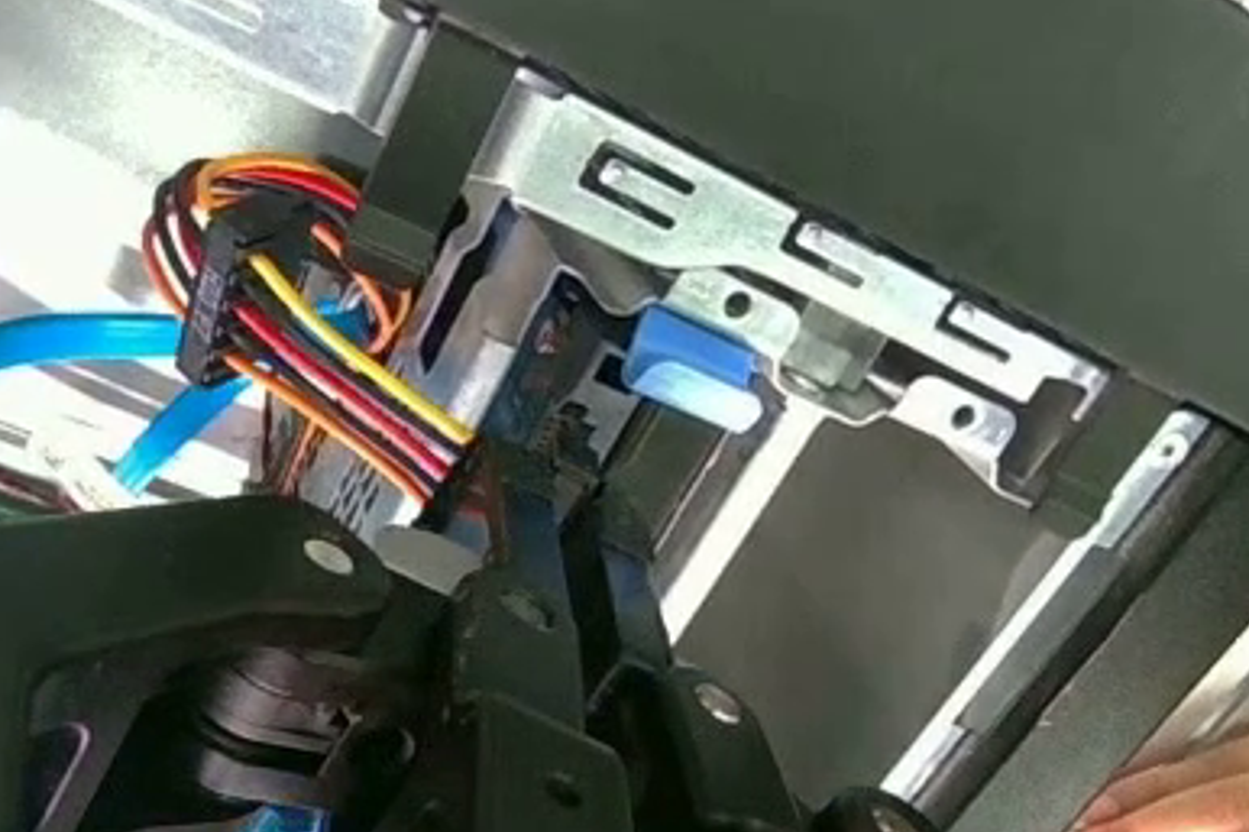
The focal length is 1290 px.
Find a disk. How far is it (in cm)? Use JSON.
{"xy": [694, 370], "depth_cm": 15.4}
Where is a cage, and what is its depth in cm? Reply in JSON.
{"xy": [881, 289], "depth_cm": 14.4}
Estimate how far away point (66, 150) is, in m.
0.284
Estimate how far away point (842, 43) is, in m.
0.125
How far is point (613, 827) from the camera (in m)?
0.091
